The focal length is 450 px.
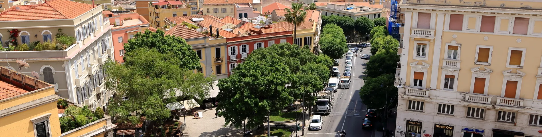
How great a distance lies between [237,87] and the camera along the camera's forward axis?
45.9 m

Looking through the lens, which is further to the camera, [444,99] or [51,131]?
[444,99]

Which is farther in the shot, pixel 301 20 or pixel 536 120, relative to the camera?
pixel 301 20

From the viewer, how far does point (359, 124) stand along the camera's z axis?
54312 millimetres

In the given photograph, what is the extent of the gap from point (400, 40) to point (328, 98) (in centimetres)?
1214

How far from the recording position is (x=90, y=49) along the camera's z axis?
5078 cm

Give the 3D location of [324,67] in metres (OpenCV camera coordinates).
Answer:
(7.32, -0.14, 61.41)

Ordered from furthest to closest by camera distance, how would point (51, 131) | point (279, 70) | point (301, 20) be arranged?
point (301, 20)
point (279, 70)
point (51, 131)

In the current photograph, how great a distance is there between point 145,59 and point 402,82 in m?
26.7

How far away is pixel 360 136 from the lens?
1978 inches

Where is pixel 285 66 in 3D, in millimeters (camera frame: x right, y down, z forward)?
(1543, -265, 48781)

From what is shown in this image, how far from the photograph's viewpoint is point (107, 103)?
187 ft

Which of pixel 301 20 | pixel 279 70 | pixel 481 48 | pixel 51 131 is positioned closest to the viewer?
pixel 51 131

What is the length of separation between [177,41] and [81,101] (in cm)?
1601

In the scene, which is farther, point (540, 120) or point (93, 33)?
point (93, 33)

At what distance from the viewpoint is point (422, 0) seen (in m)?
40.5

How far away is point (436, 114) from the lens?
1682 inches

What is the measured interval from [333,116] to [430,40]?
2050cm

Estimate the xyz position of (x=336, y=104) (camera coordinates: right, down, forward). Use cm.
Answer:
(928, 510, 6356)

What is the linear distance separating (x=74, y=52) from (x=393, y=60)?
135 feet

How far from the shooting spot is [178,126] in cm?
5231

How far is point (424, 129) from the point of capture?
143ft

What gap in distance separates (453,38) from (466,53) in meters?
1.78
